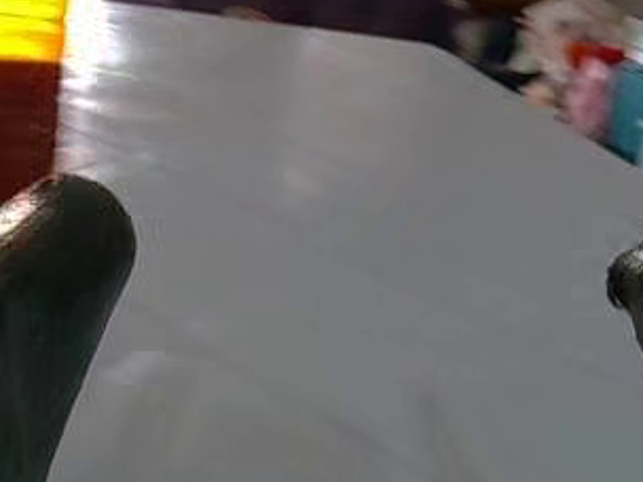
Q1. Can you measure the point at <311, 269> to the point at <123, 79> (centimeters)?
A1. 27

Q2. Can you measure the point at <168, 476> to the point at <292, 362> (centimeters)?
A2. 7

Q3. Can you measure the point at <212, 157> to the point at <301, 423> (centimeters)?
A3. 23

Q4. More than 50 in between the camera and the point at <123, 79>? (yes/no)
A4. No.

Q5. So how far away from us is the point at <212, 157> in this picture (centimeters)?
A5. 45

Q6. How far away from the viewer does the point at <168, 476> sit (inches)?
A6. 8

